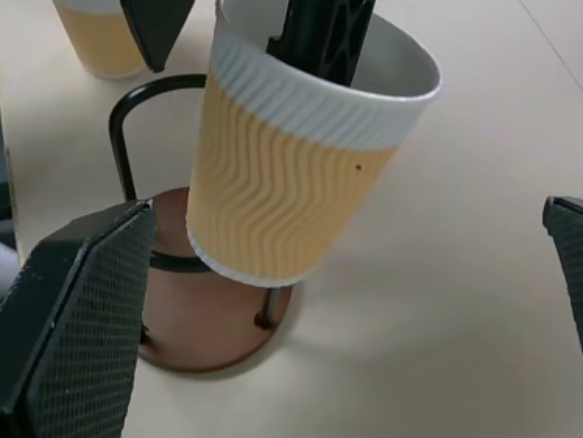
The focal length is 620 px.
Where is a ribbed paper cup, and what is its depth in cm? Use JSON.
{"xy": [290, 164], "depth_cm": 18.6}
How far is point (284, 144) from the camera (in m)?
0.181
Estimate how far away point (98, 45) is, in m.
0.381
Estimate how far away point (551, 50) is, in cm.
47.8
